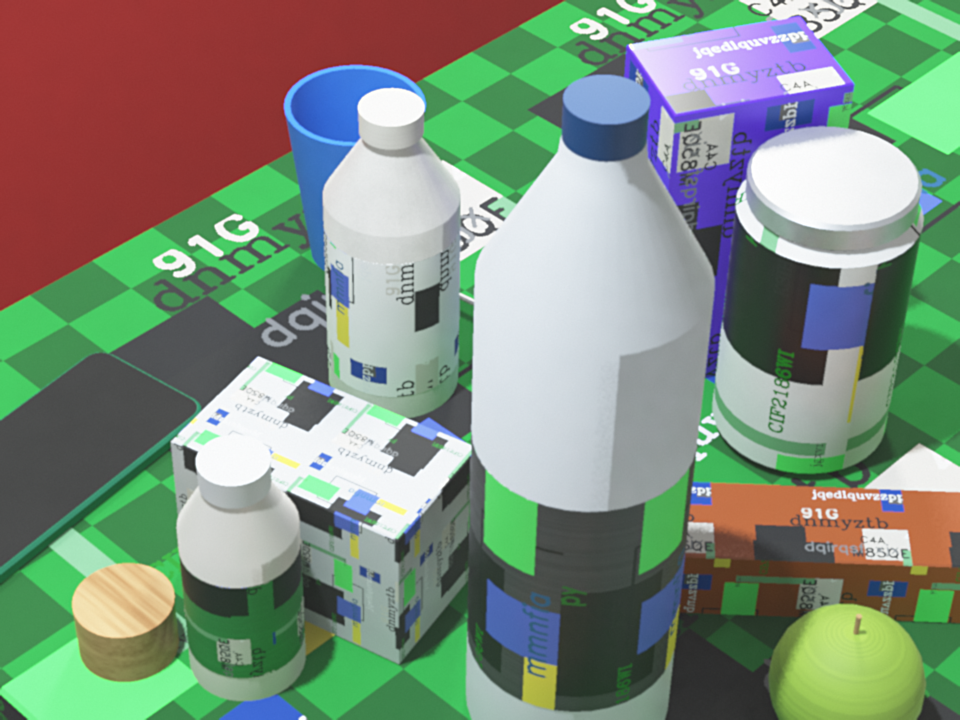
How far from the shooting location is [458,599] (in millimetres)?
1018

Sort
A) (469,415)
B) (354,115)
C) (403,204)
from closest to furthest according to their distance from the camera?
(403,204) → (469,415) → (354,115)

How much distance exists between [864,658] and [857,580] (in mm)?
82

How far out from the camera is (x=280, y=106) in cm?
159.6

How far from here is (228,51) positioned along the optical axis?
1528 mm

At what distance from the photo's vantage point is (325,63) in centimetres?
161.0

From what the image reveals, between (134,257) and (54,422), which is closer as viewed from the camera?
(54,422)

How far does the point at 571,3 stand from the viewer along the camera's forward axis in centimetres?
140.1

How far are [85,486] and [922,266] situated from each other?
1.519 feet

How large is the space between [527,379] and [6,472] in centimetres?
35.3

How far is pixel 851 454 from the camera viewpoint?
1.075m

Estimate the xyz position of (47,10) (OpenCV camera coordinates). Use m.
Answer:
(-0.268, -0.216, 1.389)

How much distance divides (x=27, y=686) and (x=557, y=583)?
10.06 inches

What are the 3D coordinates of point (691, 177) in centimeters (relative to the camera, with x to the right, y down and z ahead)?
(9.9, -8.5, 104.6)

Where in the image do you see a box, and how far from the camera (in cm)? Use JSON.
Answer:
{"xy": [351, 501], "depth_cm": 95.3}

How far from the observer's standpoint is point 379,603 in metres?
0.968

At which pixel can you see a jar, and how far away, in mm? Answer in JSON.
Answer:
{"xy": [816, 298], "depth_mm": 1006}

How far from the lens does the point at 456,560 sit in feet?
3.294

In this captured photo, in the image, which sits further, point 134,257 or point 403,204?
point 134,257
